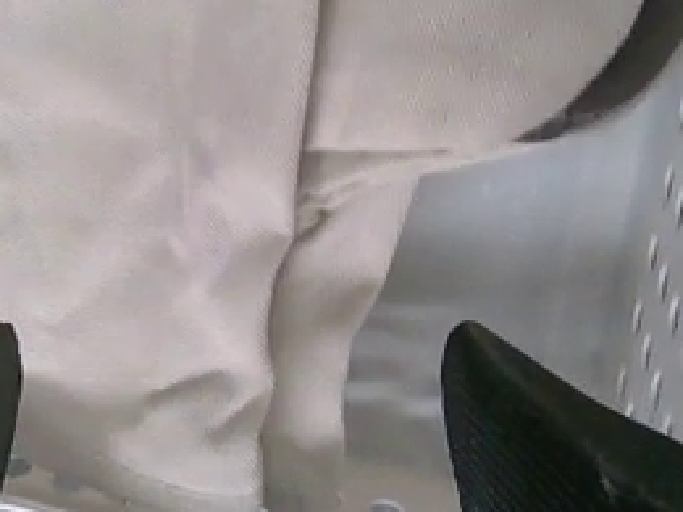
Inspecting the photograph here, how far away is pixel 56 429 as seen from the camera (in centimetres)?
22.3

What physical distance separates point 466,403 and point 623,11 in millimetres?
61

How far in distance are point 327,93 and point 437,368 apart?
0.096 meters

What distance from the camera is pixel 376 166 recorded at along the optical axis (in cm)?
18.5

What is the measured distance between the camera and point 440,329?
250mm

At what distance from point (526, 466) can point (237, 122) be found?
0.320 ft

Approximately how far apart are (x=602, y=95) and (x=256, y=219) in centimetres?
6.7

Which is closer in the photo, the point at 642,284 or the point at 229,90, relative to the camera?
the point at 229,90

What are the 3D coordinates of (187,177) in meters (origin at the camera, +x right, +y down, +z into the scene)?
(-0.030, -0.015, 0.196)

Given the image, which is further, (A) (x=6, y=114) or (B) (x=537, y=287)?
(B) (x=537, y=287)

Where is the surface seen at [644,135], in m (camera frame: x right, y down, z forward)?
(0.064, -0.026, 0.222)

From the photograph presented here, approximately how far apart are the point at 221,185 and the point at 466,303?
7.9 centimetres

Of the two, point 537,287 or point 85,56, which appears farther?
point 537,287

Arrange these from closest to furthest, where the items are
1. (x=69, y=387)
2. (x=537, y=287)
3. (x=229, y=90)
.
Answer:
(x=229, y=90)
(x=69, y=387)
(x=537, y=287)

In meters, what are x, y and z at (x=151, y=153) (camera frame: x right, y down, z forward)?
(-0.037, -0.020, 0.197)

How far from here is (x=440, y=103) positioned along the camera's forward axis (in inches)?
6.58

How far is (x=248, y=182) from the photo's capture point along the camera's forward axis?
19.0 cm

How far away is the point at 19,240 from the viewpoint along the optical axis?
0.692 ft

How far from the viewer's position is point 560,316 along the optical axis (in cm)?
24.3

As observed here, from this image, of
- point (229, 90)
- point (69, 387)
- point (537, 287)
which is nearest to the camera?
point (229, 90)

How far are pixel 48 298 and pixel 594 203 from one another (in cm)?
12.0

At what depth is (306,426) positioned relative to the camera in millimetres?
214

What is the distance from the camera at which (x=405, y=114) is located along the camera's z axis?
0.172 metres
